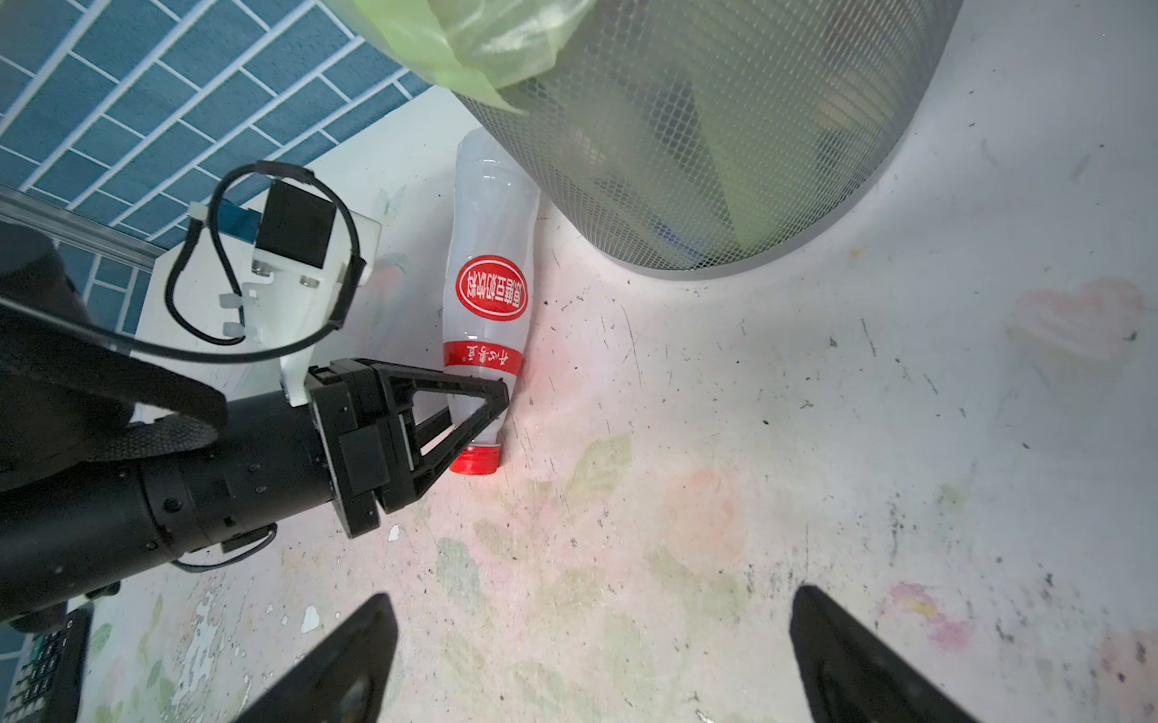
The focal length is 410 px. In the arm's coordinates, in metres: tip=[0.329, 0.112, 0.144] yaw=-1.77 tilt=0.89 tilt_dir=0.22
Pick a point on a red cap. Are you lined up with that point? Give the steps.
Red cap: pixel (477, 460)
Where the gripper would land if lowered vertically: (703, 562)
Offset right in the image ≈ -0.123 m
Offset up in the image ≈ 0.053 m
Image right, in the arm's axes = (cos(yaw), sin(yaw)) = (cos(-1.77), sin(-1.77)) = (-0.198, -0.980)
Image up, in the arm's axes = (-sin(yaw), cos(yaw)) = (0.980, -0.198)
Move = offset right × image right + offset up × image up = -0.123 × (-0.198, -0.980) + 0.053 × (0.980, -0.198) = (0.076, 0.110) m
Target = tip + move = (0.329, 0.112) + (0.076, 0.110) = (0.405, 0.222) m
Length of the move = √(0.076² + 0.110²) = 0.134 m
Lined up (within 0.02 m)? 0.134 ≥ 0.02, so no
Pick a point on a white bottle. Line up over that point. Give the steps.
White bottle: pixel (489, 294)
Where the gripper would land if lowered vertically: (703, 562)
Offset right in the image ≈ -0.101 m
Offset up in the image ≈ 0.140 m
Image right, in the arm's axes = (cos(yaw), sin(yaw)) = (cos(-1.77), sin(-1.77)) = (-0.198, -0.980)
Image up, in the arm's axes = (-sin(yaw), cos(yaw)) = (0.980, -0.198)
Move = offset right × image right + offset up × image up = -0.101 × (-0.198, -0.980) + 0.140 × (0.980, -0.198) = (0.157, 0.071) m
Target = tip + move = (0.329, 0.112) + (0.157, 0.071) = (0.486, 0.183) m
Length of the move = √(0.157² + 0.071²) = 0.172 m
Lined up already (within 0.02 m)? 0.172 ≥ 0.02, so no
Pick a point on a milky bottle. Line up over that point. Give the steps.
Milky bottle: pixel (489, 250)
Where the gripper would land if lowered vertically: (703, 562)
Offset right in the image ≈ -0.097 m
Offset up in the image ≈ 0.164 m
Image right, in the arm's axes = (cos(yaw), sin(yaw)) = (cos(-1.77), sin(-1.77)) = (-0.198, -0.980)
Image up, in the arm's axes = (-sin(yaw), cos(yaw)) = (0.980, -0.198)
Move = offset right × image right + offset up × image up = -0.097 × (-0.198, -0.980) + 0.164 × (0.980, -0.198) = (0.180, 0.063) m
Target = tip + move = (0.329, 0.112) + (0.180, 0.063) = (0.509, 0.175) m
Length of the move = √(0.180² + 0.063²) = 0.191 m
Lined up already (within 0.02 m)? 0.191 ≥ 0.02, so no
